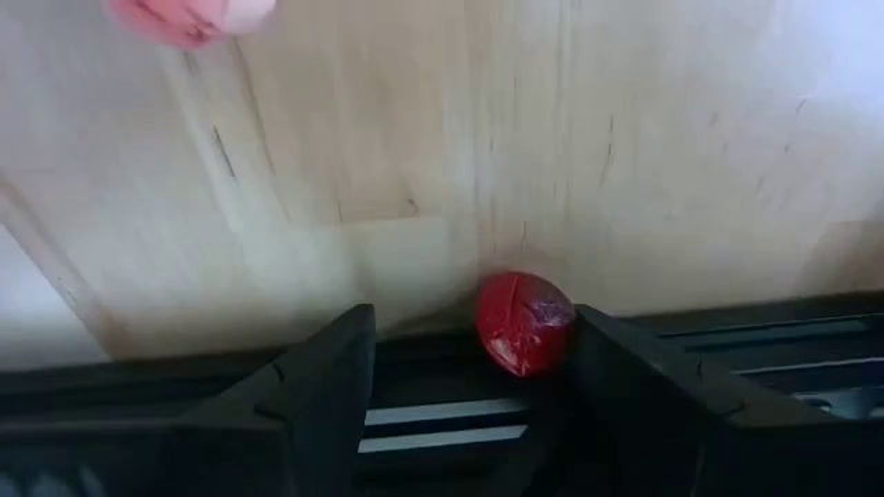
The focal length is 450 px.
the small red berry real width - 2.1 cm
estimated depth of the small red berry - 9.7 cm
